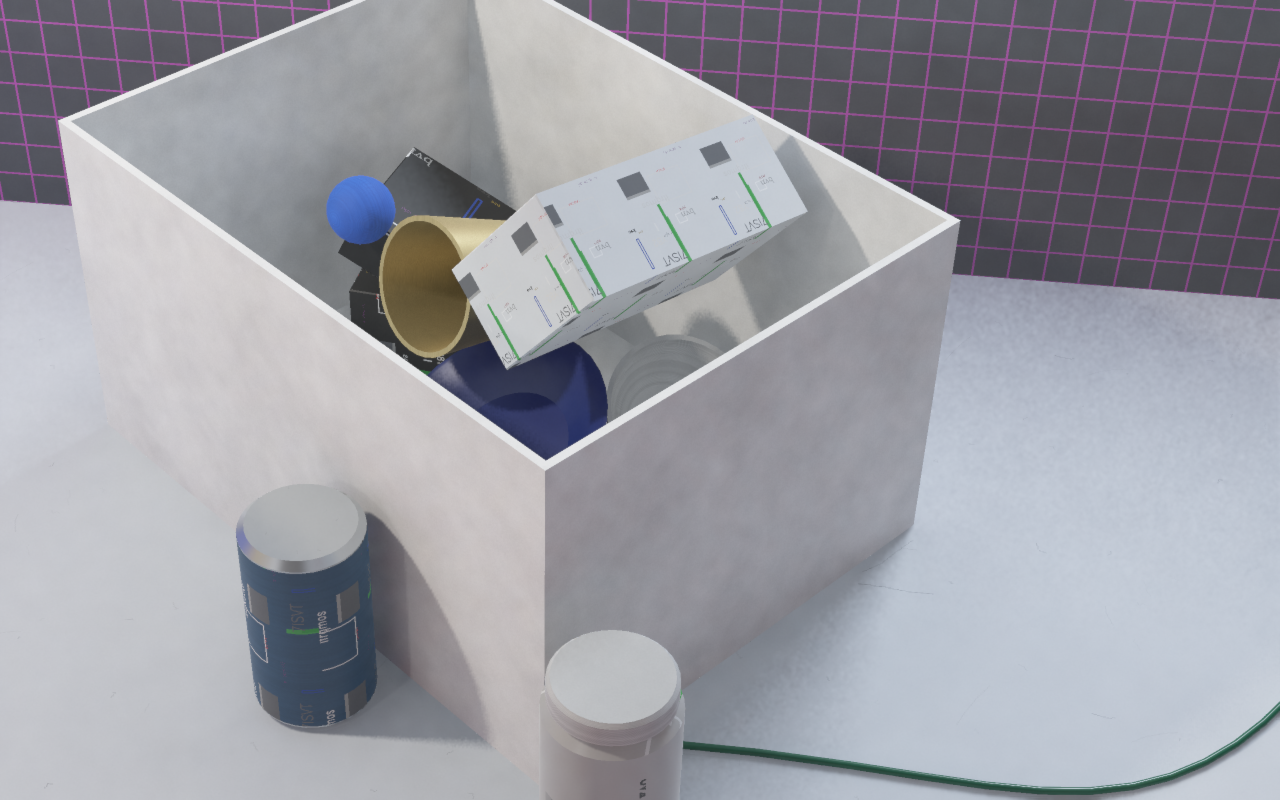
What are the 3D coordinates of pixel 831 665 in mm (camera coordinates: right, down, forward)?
(106, 147, 1180)

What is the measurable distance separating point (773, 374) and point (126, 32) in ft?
2.588

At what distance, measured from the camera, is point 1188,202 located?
1658 millimetres

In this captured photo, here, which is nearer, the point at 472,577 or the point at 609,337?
the point at 472,577

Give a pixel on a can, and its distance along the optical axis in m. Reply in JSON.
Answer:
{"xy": [308, 604], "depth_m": 1.070}

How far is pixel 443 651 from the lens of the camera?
1.120m

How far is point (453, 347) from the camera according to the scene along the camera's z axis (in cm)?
117.0

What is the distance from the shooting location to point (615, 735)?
3.152 feet

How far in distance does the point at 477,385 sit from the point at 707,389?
0.238 metres

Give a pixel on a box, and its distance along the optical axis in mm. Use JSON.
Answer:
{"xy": [627, 239], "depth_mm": 1096}

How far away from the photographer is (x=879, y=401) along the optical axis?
1.166 m

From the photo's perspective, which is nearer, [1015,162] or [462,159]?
[462,159]

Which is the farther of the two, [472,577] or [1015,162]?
[1015,162]

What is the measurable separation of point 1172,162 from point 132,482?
2.732 ft

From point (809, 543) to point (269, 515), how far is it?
303mm

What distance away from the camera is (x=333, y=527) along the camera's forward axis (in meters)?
1.076

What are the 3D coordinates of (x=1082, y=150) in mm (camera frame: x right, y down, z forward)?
(341, -192, 1637)

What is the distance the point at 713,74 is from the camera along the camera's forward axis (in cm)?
162.4

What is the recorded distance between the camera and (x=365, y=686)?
3.715 ft
